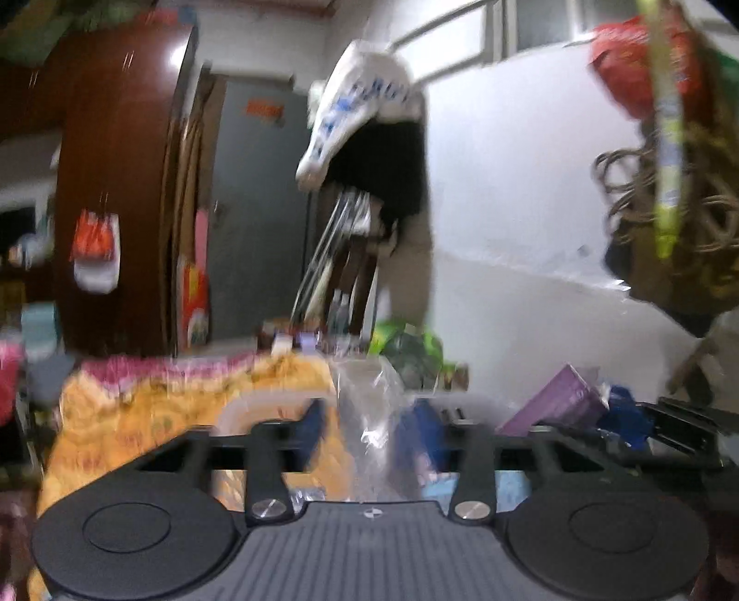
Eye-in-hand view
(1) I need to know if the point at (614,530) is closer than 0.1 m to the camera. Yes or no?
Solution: Yes.
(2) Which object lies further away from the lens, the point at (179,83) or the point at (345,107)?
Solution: point at (179,83)
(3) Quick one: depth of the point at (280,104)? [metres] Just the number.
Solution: 2.099
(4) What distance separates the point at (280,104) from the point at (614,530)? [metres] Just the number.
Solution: 2.761
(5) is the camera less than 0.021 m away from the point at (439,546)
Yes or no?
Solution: No.
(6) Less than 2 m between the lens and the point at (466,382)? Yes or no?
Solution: Yes.
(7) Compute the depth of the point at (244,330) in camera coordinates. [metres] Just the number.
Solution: 2.525
